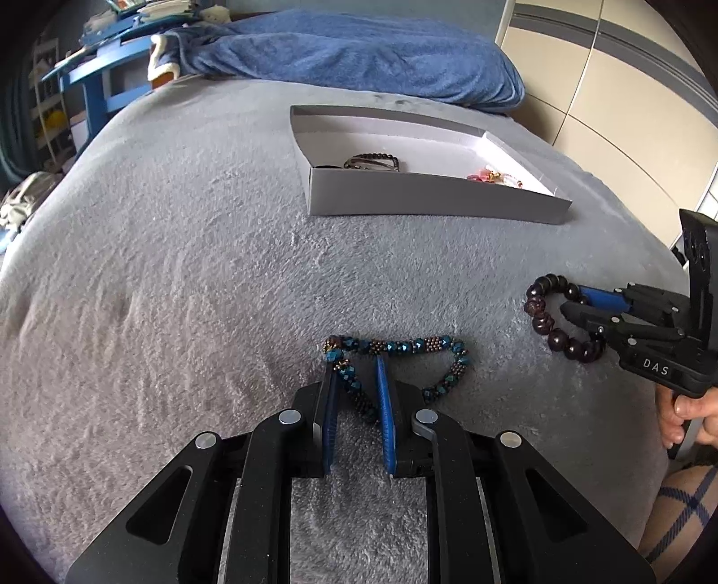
<question>How far off is the point at <351, 316> from whoever took this picture? Give it in m. Leave out the unit.</question>
<answer>0.135</answer>
<question>What's the camera's distance to the point at <189, 389>? Give it in m. Leave out the unit.</question>
<answer>0.096</answer>
<question>Has the point at <522, 148> got more than 0.4 m of space between it and the camera?</question>
<answer>yes</answer>
